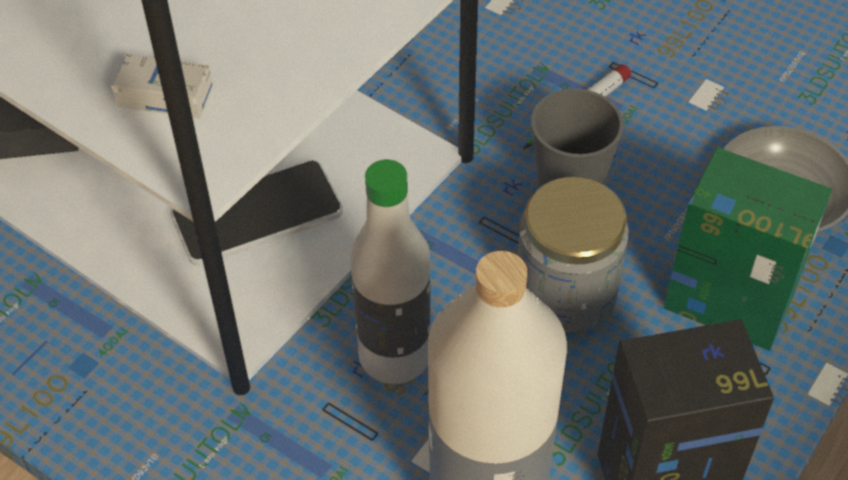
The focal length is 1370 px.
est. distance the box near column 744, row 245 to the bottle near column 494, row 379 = 30.9 centimetres
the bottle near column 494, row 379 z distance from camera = 83.7 centimetres
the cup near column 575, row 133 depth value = 122.4 centimetres
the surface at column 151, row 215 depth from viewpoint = 122.2 centimetres
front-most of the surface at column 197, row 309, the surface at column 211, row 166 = The surface at column 211, row 166
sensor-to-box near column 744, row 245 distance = 105.5 centimetres
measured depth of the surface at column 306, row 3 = 107.7 centimetres
